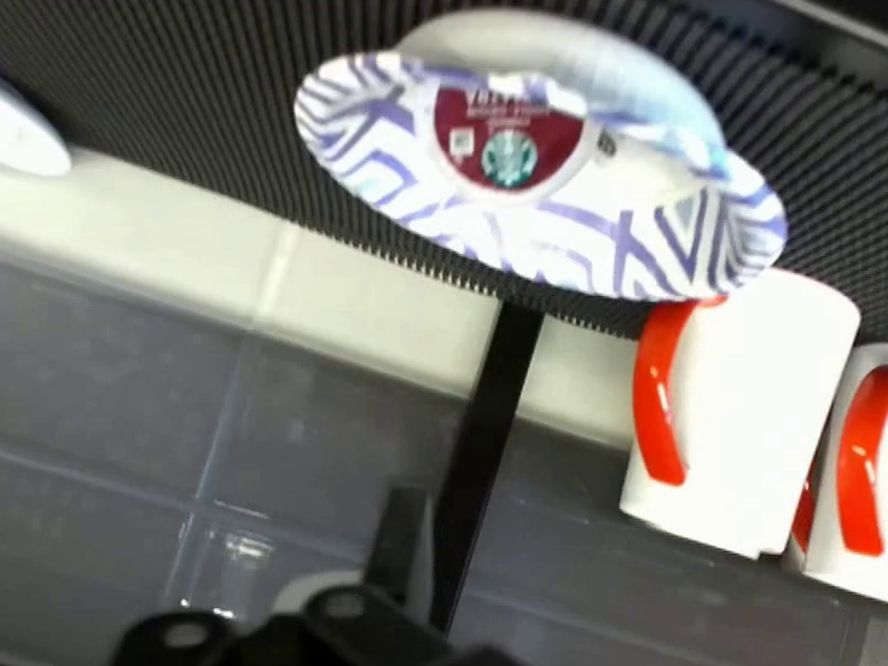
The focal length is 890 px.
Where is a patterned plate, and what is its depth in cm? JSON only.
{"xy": [585, 196], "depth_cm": 31.4}
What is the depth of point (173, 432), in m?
0.491
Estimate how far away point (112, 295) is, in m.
0.488
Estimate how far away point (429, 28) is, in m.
0.241
